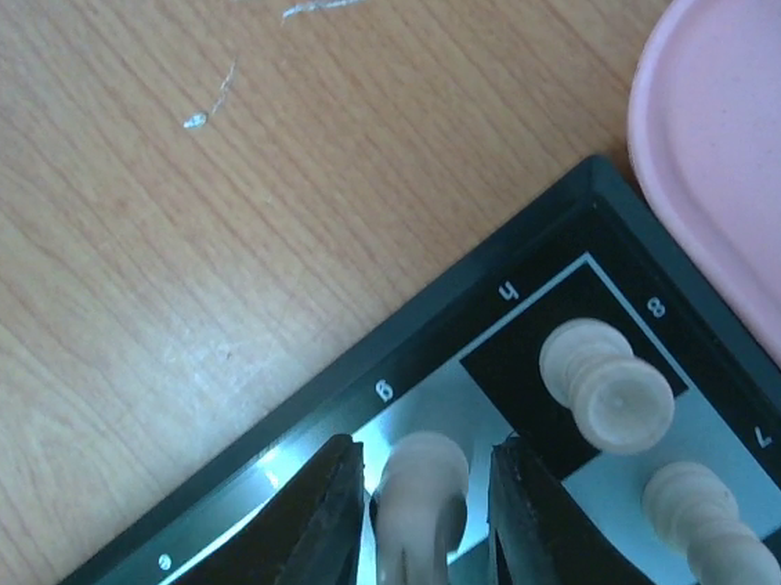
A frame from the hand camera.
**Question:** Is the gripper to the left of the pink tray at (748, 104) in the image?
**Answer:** yes

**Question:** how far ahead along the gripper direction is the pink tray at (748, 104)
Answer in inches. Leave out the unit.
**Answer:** 1.8

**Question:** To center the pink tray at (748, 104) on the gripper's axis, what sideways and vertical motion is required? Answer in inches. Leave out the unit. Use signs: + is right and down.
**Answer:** 2.6, -2.2

